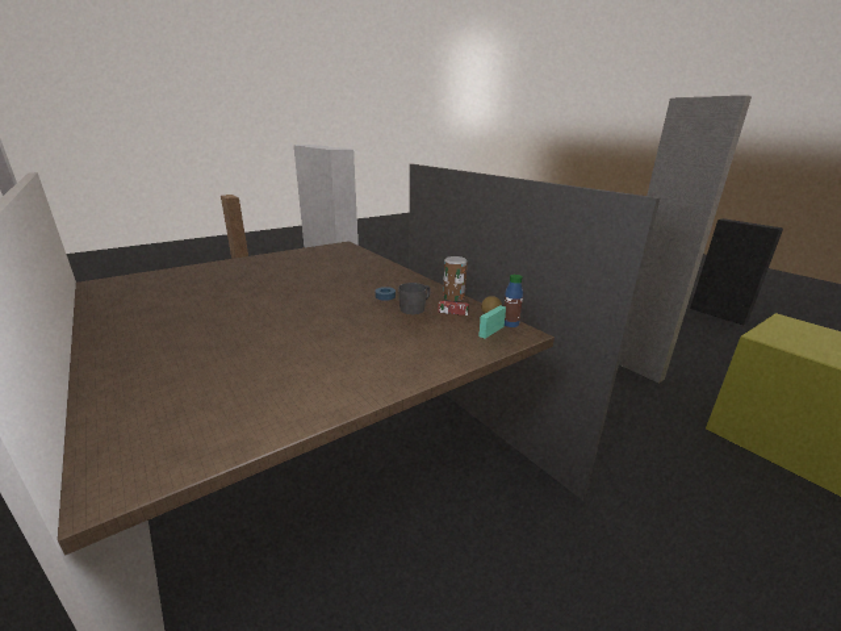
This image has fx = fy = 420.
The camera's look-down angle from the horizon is 25°.
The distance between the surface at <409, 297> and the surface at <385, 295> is 13 centimeters.
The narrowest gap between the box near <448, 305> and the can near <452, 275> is 6 centimeters.
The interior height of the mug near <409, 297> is 6 centimeters.
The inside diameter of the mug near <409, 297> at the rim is 8 centimeters.
